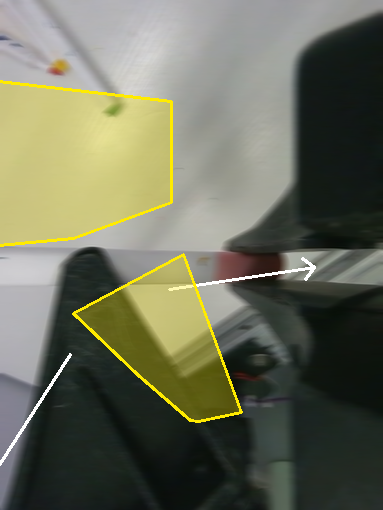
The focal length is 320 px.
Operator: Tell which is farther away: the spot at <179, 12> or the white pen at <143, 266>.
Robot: The spot at <179, 12>, I'd say.
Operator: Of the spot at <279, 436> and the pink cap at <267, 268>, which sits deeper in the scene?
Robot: The spot at <279, 436>, by depth.
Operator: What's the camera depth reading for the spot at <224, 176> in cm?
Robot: 29.1 cm or so.
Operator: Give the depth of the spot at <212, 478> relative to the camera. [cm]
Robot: Approximately 8.8 cm.
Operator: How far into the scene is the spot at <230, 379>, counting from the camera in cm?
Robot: I'd say 47.9 cm.
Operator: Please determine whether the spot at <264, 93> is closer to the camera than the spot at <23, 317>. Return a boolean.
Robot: true
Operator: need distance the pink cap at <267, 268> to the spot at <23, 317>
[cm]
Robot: 42.7 cm or so.
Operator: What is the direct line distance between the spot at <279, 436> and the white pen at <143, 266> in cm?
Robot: Roughly 64.5 cm.
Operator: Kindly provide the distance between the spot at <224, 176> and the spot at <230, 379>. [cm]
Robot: I'd say 32.5 cm.
